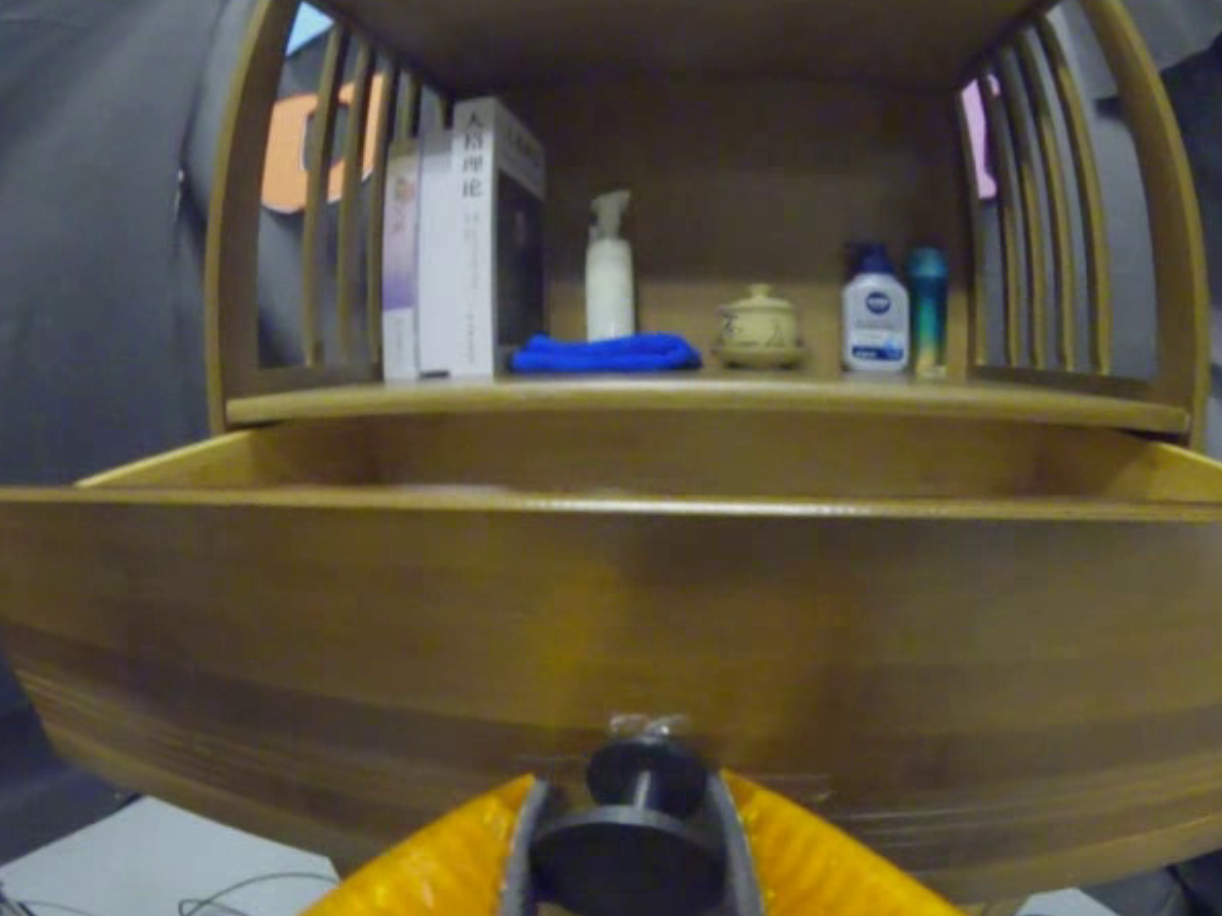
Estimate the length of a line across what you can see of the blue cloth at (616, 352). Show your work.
True span ≈ 14.2 cm
Edges: (512, 355), (697, 351)
Span in pixels = sqrt((697 - 512)^2 + (355 - 351)^2) = 185 px
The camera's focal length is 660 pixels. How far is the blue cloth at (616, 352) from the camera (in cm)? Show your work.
Depth = focal length * true span / span in pixels = 660 * 14.2 / 185 = 50.7 cm
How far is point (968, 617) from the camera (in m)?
0.12
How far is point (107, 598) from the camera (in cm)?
13.5
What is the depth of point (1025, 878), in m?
0.14
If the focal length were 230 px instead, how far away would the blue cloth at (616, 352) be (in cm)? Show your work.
Depth = focal length * true span / span in pixels = 230 * 14.2 / 185 = 17.7 cm
